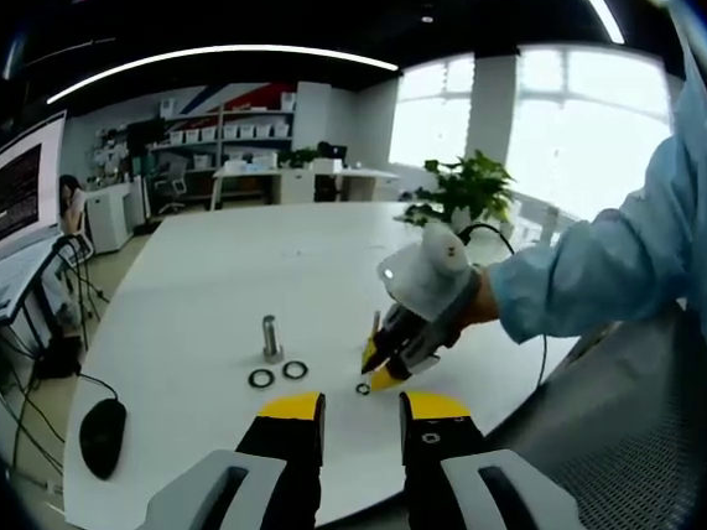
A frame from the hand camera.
Input: Find the difference in distance from the camera, point <415, 113> versus point <245, 266>. (Unit: m) A rough figure will do. Leave out the unit.
Output: 3.1
Input: Can you tell how far point <503, 98> is from the camera, in m? A rough figure will do. Leave out the unit.
Output: 2.1
Input: Does the camera see point <185, 451> from a shorter distance than point <317, 117>? Write 1 for yes and 0 for no.
Output: 1
